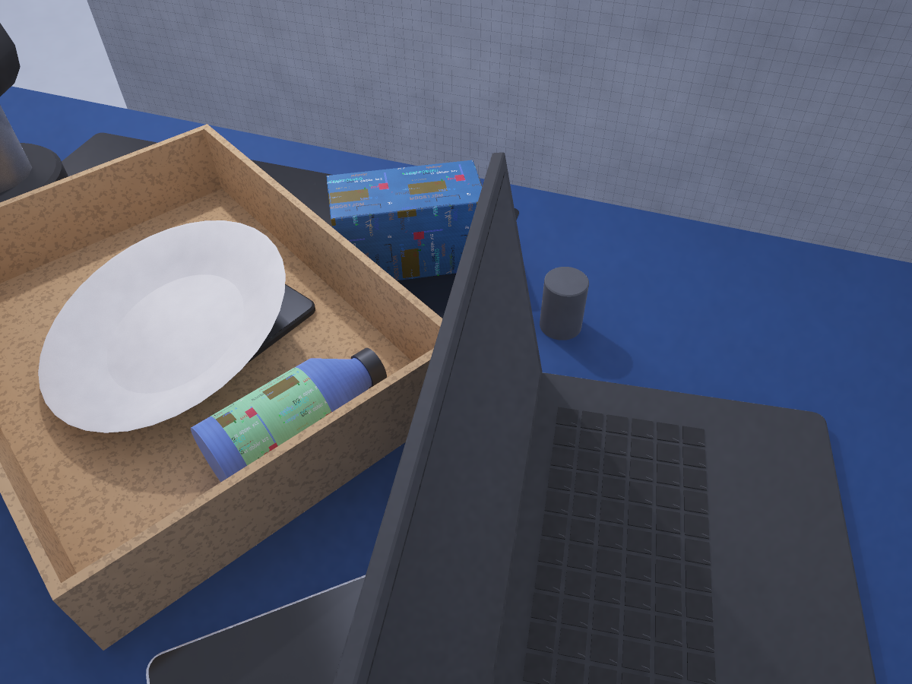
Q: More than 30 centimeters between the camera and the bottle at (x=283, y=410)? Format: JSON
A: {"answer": true}
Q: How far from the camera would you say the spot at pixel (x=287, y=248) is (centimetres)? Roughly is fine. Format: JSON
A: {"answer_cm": 70}
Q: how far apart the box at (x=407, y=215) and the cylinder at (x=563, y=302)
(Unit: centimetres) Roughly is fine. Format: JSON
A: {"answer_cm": 16}
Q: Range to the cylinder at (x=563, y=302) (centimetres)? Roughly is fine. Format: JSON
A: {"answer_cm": 59}
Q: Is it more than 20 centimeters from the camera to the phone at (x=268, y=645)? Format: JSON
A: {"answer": true}
